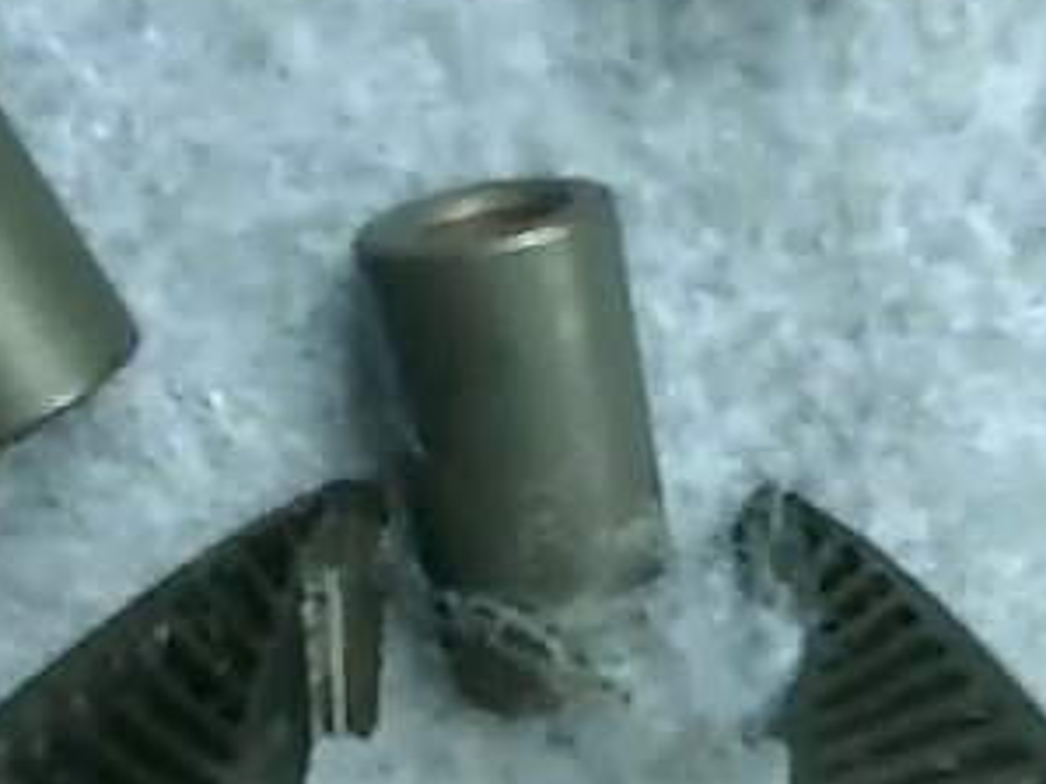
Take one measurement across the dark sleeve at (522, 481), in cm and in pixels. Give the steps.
Physical size ≈ 3.6 cm
Opposite edges: (475, 183), (558, 705)
Apparent size = √((558 - 475)² + (705 - 183)²) = 529 px
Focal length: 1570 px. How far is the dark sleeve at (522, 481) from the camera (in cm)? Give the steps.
Distance = focal length × physical size / apparent size = 1570 × 3.6 / 529 = 10.7 cm
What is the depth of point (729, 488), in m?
0.12
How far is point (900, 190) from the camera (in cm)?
11.3
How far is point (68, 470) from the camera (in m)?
0.12
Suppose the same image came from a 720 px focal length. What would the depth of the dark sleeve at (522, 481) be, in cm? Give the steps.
Distance = focal length × physical size / apparent size = 720 × 3.6 / 529 = 4.9 cm
